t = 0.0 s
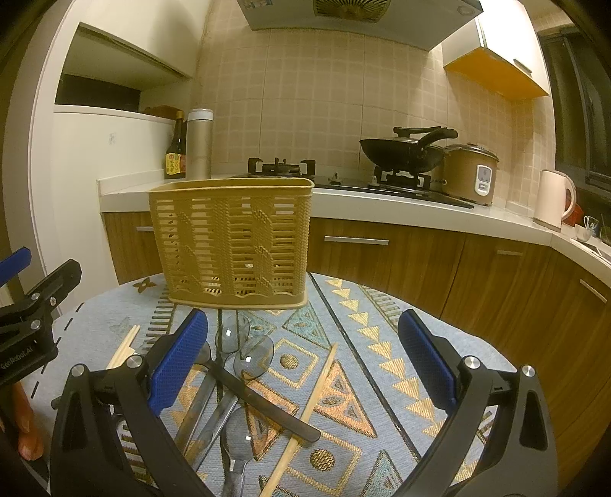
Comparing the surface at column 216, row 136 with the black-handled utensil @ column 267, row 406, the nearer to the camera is the black-handled utensil @ column 267, row 406.
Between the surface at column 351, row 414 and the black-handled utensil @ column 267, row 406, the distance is 68 mm.
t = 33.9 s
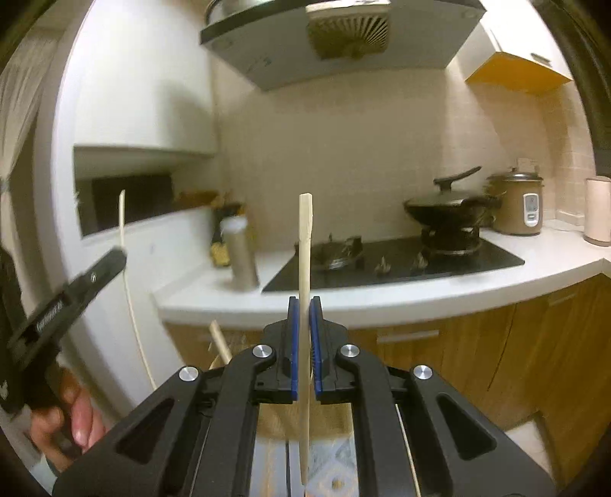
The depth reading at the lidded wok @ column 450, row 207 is 538 mm.
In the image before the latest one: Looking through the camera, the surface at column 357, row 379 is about 189 mm away.
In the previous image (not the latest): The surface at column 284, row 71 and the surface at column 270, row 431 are 1180 mm apart.
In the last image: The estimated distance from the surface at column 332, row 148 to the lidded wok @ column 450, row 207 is 577 mm.
